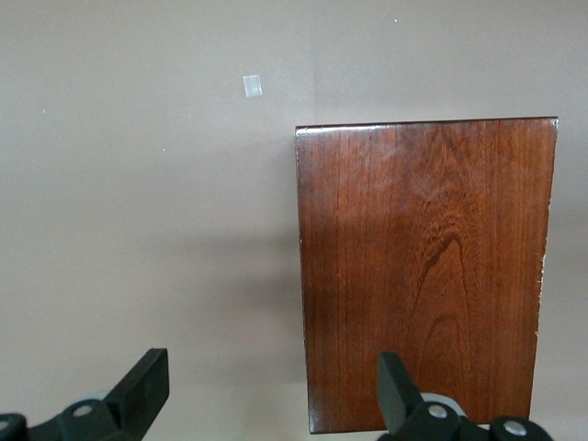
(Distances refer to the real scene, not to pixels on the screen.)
Measure how far the spot at 480,108 and the spot at 135,102 are from each other.
20.6 inches

Report the depth value at the spot at 344,193.
13.9 inches

Need to know how much deeper the spot at 480,108 is than the spot at 406,389.
16.6 inches

Looking at this photo, what's the depth of the spot at 350,424?
16.0 inches

From where the camera is, is the spot at 390,117 the more distant one compared to the spot at 524,345?
yes

Estimate the distance between the camera and the spot at 135,102.
20.9 inches

Measure how far the spot at 406,389 and the spot at 350,424 are from each other.
13.3 inches

